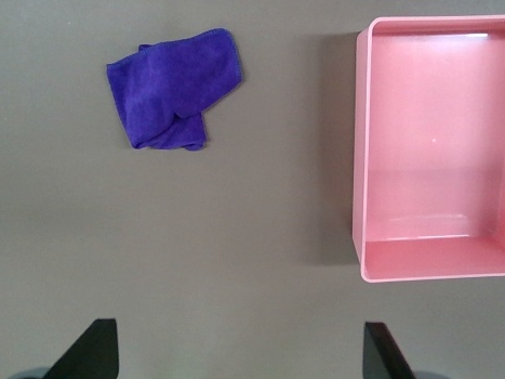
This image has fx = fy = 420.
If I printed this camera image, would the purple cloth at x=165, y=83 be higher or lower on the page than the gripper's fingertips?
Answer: The purple cloth at x=165, y=83 is higher in the camera image.
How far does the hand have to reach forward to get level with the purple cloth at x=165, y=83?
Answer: Roughly 14.9 in.
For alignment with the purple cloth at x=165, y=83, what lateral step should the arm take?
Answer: Just about 4.7 in to the left.
